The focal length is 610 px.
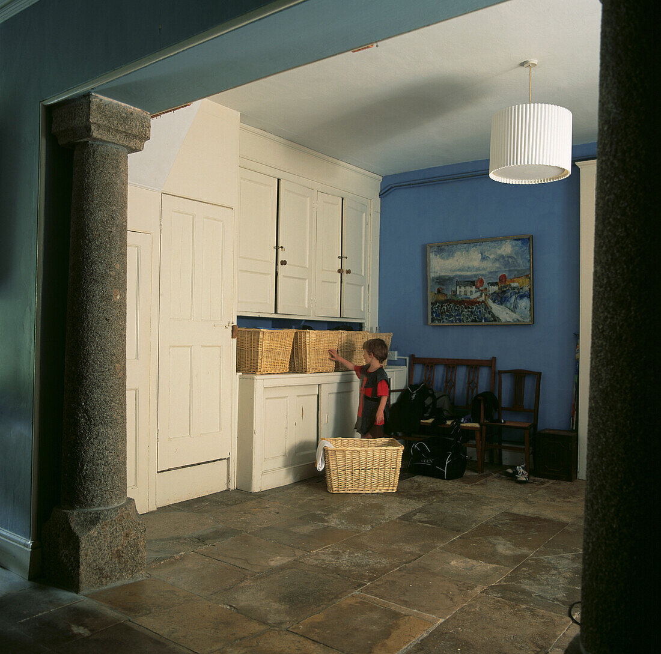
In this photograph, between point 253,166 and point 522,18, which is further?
point 253,166

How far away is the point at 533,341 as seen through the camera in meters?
5.67

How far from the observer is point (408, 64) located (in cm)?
391

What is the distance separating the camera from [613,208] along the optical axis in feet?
4.17

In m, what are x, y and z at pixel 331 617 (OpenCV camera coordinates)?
(0.00, 1.22, 2.56)

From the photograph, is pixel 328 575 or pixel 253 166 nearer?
pixel 328 575

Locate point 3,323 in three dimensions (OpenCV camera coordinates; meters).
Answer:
(-1.66, -0.02, 3.11)

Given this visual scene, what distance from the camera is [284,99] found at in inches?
178

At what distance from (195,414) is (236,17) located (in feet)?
9.43

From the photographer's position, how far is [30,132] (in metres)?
3.01

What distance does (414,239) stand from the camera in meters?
6.41

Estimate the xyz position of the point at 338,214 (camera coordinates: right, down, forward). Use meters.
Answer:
(0.08, -1.11, 6.01)

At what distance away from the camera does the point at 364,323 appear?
647cm

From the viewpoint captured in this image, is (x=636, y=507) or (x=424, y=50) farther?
(x=424, y=50)

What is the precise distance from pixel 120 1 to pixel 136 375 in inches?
85.7

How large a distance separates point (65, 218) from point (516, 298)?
4.10 metres

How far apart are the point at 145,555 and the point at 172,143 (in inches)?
102

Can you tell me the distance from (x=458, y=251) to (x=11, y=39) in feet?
13.8

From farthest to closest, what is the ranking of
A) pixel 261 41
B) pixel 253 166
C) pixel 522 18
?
pixel 253 166 > pixel 522 18 > pixel 261 41

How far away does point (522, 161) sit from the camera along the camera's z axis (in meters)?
3.69

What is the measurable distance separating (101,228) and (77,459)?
1076mm

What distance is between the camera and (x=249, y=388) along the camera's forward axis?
4.60 metres

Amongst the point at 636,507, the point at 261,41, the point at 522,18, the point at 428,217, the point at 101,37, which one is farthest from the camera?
the point at 428,217
